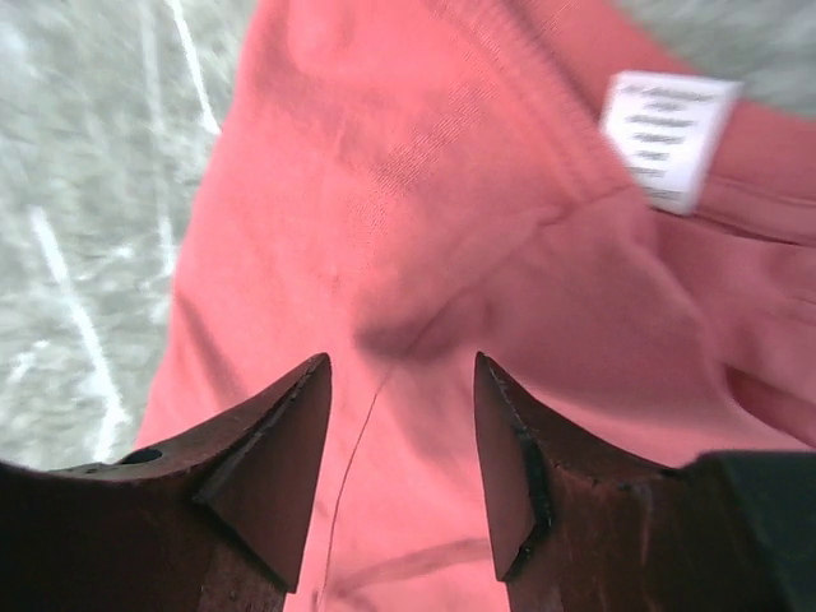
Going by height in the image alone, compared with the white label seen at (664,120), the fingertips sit lower.
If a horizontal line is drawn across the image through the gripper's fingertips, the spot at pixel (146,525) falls below it.
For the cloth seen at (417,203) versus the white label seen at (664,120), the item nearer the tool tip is the cloth.
